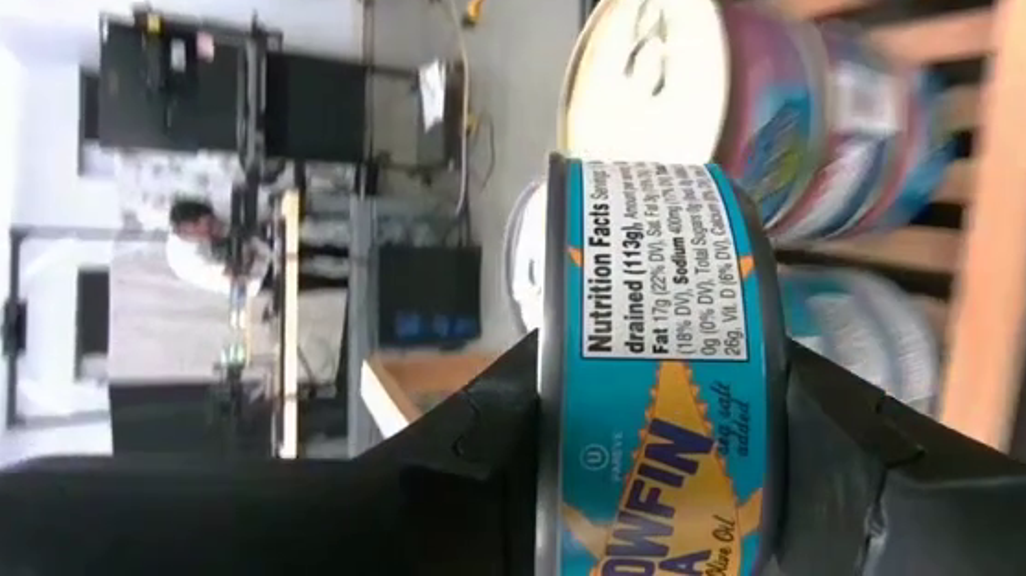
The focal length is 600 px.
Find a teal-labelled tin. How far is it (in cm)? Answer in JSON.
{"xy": [662, 394], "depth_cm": 7.4}
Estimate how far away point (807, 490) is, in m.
0.070
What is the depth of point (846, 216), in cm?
19.8
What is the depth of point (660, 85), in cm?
18.0
